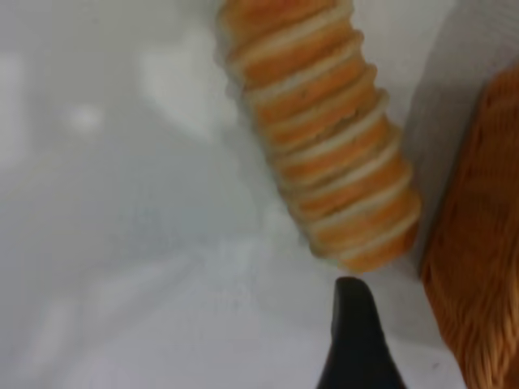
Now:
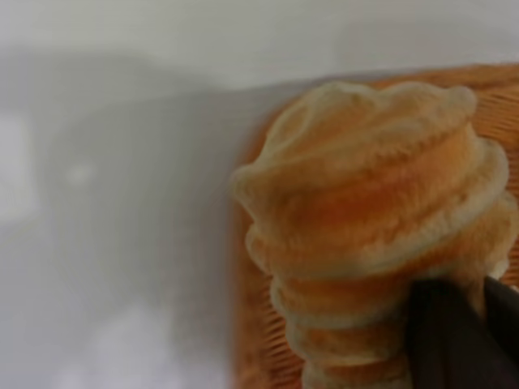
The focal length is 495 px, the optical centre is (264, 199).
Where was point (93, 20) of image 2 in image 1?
out of view
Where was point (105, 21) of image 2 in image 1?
out of view
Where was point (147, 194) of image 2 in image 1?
[416, 54]
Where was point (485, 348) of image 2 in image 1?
on the gripper
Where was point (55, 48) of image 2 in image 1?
out of view
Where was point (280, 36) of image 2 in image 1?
out of view
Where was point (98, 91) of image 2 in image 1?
out of view
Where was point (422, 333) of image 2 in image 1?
on the gripper
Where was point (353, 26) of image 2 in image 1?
out of view
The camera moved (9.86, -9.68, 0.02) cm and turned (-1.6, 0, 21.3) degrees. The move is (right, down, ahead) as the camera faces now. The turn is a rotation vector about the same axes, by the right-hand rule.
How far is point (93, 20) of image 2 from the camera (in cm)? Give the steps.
Same point in image 1: out of view, so can't triangulate
Estimated depth ≈ 22.4 cm
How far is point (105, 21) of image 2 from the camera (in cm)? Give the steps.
Same point in image 1: out of view, so can't triangulate
Estimated depth ≈ 22.6 cm
